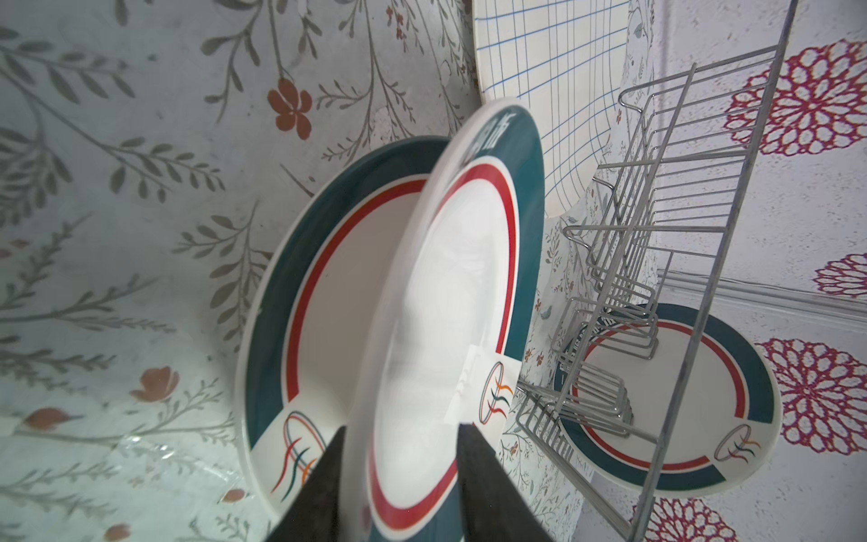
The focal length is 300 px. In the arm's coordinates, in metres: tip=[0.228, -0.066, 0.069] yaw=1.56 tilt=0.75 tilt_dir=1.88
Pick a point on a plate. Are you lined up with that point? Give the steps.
Plate: at (729, 418)
Spot straight below the gripper: (321, 368)
Gap right in the image ≈ 0.289 m
Gap up in the image ≈ -0.101 m
Image right, in the arm's axes = (cos(yaw), sin(yaw)) = (cos(1.56), sin(1.56)) = (0.011, 1.000)
Image up, in the arm's axes = (-sin(yaw), cos(yaw)) = (-1.000, 0.011)
Move = gap right × image right + gap up × image up = 0.289 × (0.011, 1.000) + (-0.101) × (-1.000, 0.011) = (0.104, 0.288) m
Target = tip + move = (0.228, -0.066) + (0.104, 0.288) = (0.332, 0.222) m
Distance to move = √(0.104² + 0.288²) = 0.306 m
Lined up (within 0.02 m)? 0.306 ≥ 0.02, so no
